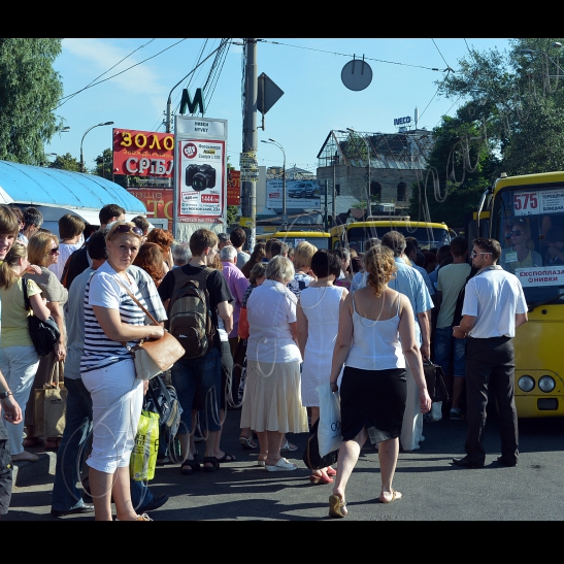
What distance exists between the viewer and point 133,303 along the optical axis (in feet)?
16.3

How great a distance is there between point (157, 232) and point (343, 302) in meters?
1.92

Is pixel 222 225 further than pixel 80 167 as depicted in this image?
No

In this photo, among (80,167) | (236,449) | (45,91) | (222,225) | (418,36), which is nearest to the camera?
(418,36)

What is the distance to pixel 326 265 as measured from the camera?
6.63 metres

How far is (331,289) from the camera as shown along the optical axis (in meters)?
6.69

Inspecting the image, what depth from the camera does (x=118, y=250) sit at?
4890 millimetres

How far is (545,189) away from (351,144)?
15.4 m

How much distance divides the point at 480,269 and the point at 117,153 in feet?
130

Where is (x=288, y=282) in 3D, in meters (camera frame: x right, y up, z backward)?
(0.05, 0.00, -6.92)

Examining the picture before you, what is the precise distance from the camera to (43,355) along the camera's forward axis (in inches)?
259

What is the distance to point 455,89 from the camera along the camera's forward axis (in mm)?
38862

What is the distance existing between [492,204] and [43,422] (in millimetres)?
5023

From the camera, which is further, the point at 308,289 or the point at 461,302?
the point at 461,302

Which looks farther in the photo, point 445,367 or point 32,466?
point 445,367

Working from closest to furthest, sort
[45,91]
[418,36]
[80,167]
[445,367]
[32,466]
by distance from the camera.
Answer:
[418,36], [32,466], [445,367], [45,91], [80,167]

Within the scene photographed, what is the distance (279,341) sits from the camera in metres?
6.84

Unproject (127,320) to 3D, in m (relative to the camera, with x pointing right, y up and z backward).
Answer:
(-0.93, -0.23, -4.94)

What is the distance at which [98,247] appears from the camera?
18.4ft

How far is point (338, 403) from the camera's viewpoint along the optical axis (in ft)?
19.5

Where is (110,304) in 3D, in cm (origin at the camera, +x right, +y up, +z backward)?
(-100, -13, -477)

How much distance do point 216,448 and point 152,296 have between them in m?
2.30

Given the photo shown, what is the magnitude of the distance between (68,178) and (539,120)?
21.7m
